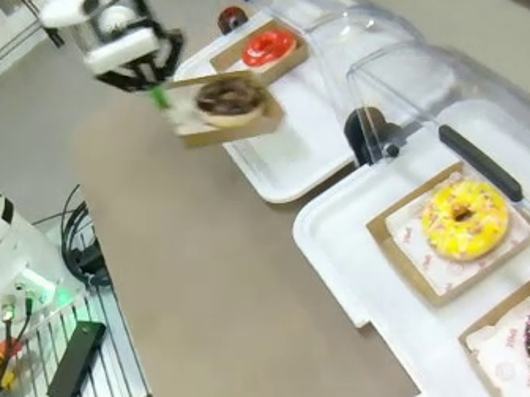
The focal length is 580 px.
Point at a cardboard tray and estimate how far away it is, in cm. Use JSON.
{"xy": [193, 129], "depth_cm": 71.0}
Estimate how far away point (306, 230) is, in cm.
66.0
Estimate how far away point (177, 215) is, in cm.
83.1
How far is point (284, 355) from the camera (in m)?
0.617
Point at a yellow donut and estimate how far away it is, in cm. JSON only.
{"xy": [466, 219], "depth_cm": 54.9}
